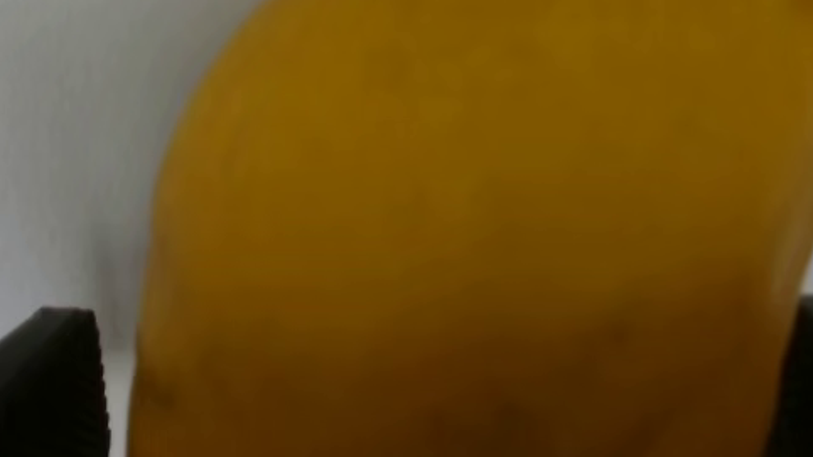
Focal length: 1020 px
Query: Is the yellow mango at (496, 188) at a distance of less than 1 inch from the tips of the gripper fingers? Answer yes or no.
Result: no
